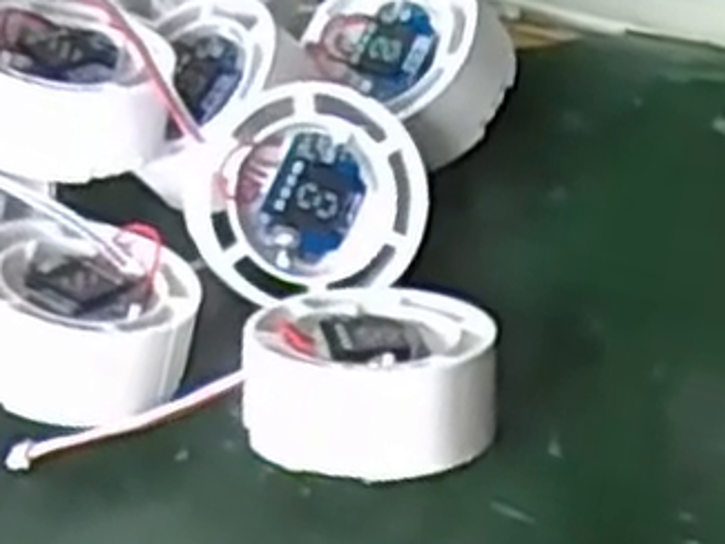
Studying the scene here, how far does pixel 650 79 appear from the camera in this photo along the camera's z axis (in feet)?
1.400

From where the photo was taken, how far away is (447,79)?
1.280 feet

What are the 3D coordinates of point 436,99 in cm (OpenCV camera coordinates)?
(1.8, -4.3, 38.9)

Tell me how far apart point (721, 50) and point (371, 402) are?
169mm

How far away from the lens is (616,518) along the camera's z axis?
0.338 metres

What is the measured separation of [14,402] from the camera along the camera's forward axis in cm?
34.7

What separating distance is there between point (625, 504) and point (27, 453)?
134 millimetres

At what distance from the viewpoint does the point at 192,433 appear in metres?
0.366

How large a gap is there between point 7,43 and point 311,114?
0.252 ft

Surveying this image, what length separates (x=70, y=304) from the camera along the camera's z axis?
0.352 m

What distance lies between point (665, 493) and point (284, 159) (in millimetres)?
114

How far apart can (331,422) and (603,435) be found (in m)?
0.065

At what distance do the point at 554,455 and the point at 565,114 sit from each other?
0.380 ft

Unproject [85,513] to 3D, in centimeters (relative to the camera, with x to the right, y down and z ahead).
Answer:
(-6.3, 5.5, 35.7)

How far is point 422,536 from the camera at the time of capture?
0.339 metres

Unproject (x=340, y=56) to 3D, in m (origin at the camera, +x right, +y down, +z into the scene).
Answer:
(-0.006, -0.057, 0.417)

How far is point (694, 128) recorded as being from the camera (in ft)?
1.366

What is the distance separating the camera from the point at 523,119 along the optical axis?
16.81 inches
